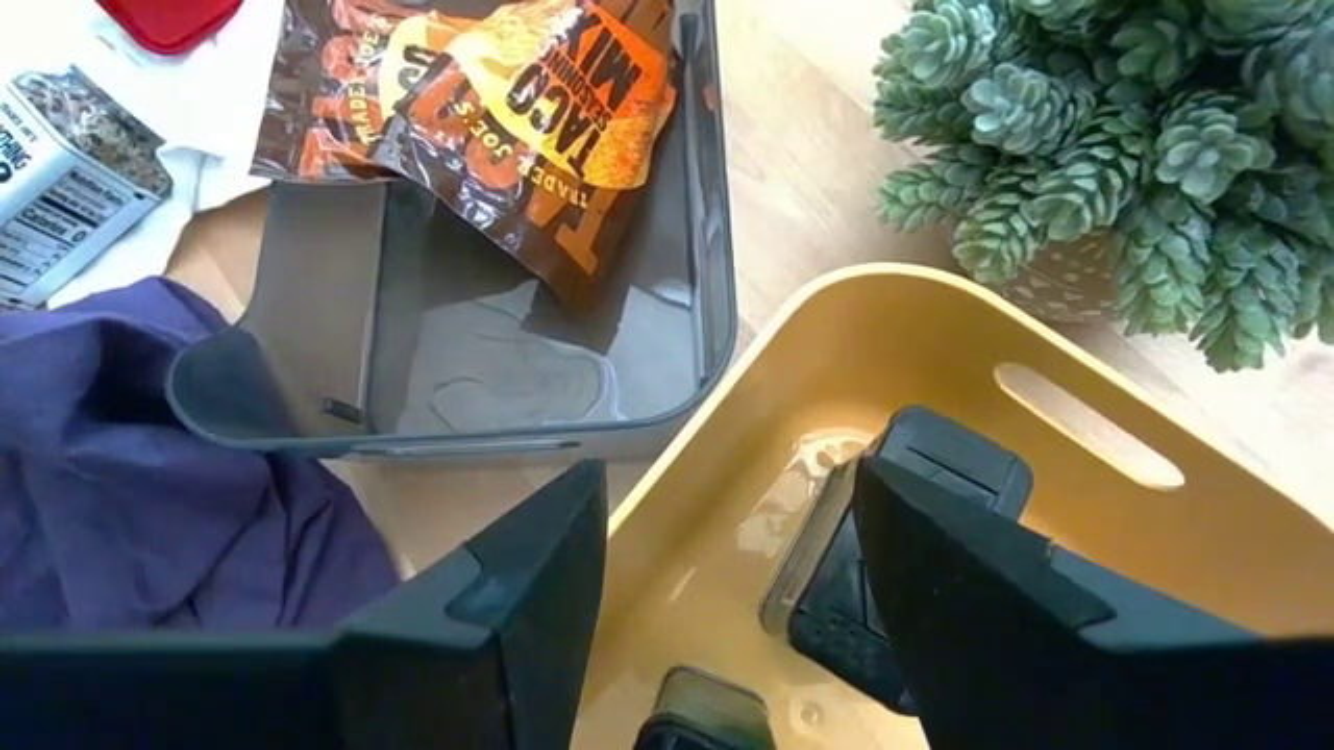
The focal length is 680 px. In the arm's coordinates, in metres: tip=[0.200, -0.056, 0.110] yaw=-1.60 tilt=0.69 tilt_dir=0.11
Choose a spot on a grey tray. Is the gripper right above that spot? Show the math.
Grey tray: pixel (501, 357)
Where the gripper would land: (738, 545)
Offset right in the image ≈ -0.085 m
Offset up in the image ≈ 0.067 m
Image right, in the arm's axes = (cos(yaw), sin(yaw)) = (cos(-1.60), sin(-1.60)) = (-0.029, -1.000)
Image up, in the arm's axes = (-sin(yaw), cos(yaw)) = (1.000, -0.029)
Move = offset right * image right + offset up * image up = -0.085 * (-0.029, -1.000) + 0.067 * (1.000, -0.029) = (0.069, 0.083) m
Target = tip + move = (0.200, -0.056) + (0.069, 0.083) = (0.269, 0.027) m
Distance to move = sqrt(0.069^2 + 0.083^2) = 0.108 m
Lined up (within 0.02 m)? 0.108 >= 0.02, so no
